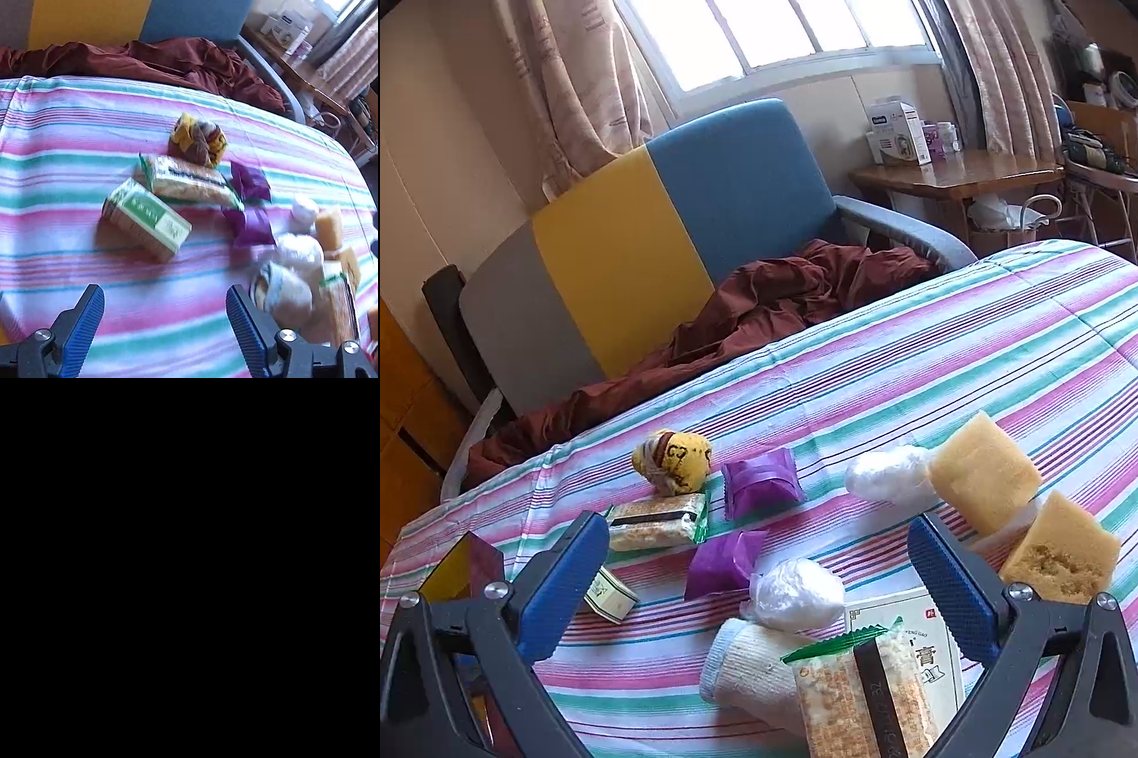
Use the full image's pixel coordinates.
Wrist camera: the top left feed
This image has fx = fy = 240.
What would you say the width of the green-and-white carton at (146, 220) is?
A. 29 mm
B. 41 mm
B
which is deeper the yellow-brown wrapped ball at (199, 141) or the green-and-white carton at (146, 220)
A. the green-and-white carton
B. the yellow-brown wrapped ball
B
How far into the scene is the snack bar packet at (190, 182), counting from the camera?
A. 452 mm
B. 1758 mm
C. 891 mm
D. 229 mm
D
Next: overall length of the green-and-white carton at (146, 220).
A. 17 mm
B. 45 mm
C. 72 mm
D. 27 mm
C
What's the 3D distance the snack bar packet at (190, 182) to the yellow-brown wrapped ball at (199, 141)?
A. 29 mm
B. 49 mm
B
